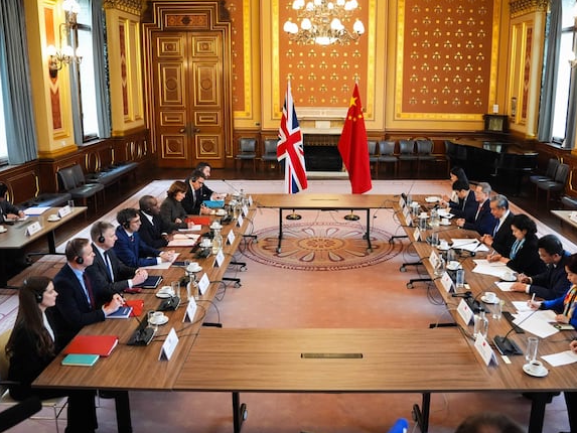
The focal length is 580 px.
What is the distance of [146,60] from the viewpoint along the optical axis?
13.8 meters

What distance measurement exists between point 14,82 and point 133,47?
466cm

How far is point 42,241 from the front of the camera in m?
8.66

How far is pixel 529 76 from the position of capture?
12.0 meters

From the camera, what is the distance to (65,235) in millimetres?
8921

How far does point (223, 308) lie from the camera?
633 cm

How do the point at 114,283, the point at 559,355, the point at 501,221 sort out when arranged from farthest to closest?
the point at 501,221, the point at 114,283, the point at 559,355

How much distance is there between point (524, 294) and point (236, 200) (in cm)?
413

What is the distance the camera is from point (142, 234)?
6497mm

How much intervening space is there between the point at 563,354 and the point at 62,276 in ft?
11.4

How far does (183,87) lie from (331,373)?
11485mm

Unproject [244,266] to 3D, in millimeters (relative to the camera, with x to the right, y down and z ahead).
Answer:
(-567, 645, 7612)

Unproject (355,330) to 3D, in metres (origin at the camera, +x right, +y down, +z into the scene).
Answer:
(0.47, 0.80, 4.07)

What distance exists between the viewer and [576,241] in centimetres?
846

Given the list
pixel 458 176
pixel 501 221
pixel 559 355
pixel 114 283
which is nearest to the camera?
pixel 559 355

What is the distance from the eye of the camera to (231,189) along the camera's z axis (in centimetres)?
1183

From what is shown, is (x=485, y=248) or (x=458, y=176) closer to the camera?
(x=485, y=248)

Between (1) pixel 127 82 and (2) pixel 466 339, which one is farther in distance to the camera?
(1) pixel 127 82

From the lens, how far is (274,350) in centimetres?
378

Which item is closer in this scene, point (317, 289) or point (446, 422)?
point (446, 422)

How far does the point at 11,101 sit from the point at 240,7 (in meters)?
6.19

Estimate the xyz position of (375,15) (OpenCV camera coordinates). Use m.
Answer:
(1.94, -4.49, 12.89)

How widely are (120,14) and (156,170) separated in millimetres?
3596
